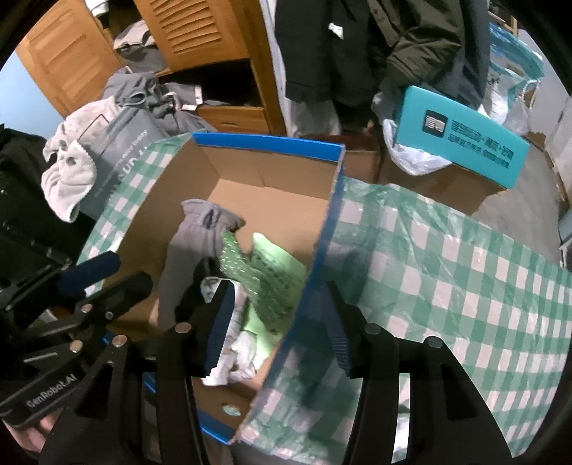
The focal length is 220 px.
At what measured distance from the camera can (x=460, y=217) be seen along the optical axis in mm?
246

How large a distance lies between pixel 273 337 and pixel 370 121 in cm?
81.2

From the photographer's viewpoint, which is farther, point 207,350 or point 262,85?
point 262,85

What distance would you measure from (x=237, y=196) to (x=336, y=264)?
194 millimetres

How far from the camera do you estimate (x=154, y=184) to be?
0.261 metres

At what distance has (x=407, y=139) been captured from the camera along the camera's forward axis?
0.382 meters

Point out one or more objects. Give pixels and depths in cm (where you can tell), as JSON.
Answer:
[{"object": "green sock", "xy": [265, 272]}, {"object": "checked cloth", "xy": [447, 272], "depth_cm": 23.6}]

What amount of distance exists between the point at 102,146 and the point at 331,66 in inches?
23.54

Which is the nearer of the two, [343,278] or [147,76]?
[343,278]

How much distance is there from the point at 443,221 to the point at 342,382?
257 millimetres

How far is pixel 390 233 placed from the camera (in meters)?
0.266

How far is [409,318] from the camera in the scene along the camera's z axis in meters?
0.225

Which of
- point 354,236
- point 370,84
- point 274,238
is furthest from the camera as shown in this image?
point 370,84

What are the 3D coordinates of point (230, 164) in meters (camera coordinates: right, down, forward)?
(-0.073, -0.105, 0.329)

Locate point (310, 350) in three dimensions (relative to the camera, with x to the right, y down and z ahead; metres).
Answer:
(0.039, 0.140, 0.231)

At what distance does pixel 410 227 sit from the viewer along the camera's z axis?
266 millimetres

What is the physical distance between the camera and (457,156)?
34.0 centimetres

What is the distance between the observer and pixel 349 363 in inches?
2.51
